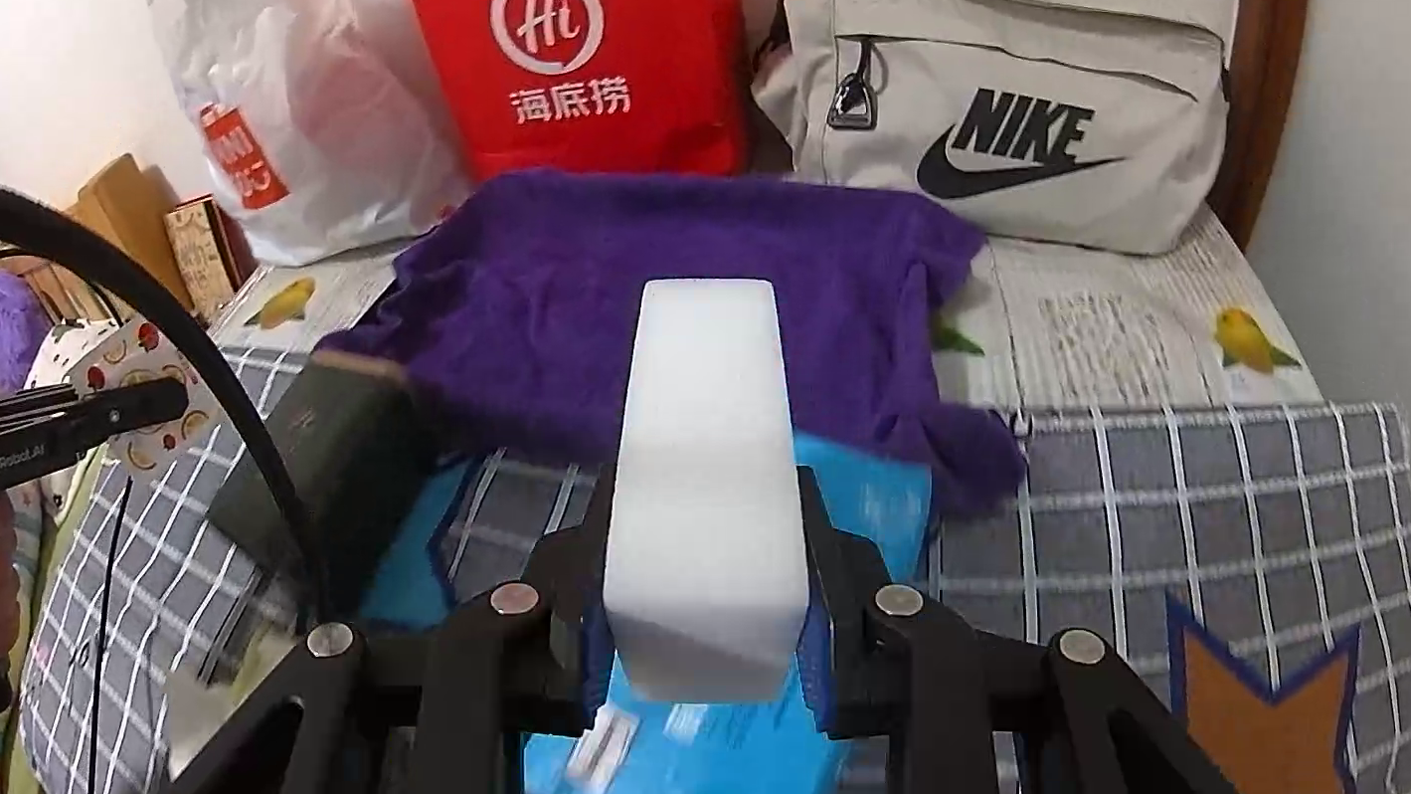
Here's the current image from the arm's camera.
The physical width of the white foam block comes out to 3 cm.
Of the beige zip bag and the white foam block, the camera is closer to the white foam block.
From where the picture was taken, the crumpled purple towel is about 39 cm away.
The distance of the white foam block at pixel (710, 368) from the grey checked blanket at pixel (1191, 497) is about 26 cm.
